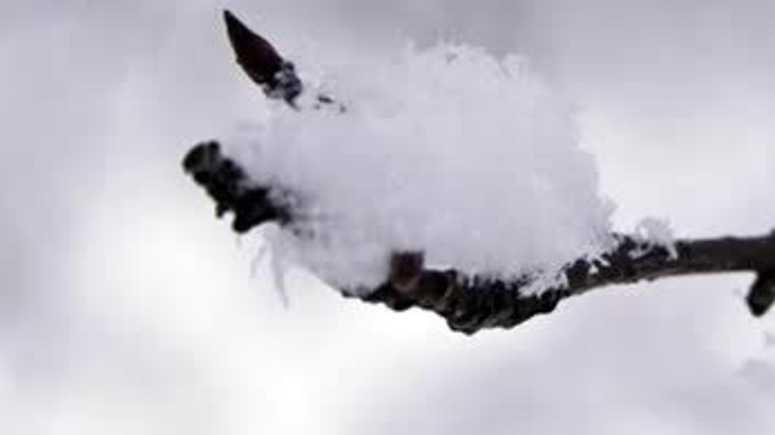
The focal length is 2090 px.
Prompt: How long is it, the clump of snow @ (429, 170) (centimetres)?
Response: 3.6 centimetres.

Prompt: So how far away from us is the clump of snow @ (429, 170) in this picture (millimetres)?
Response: 205 millimetres.

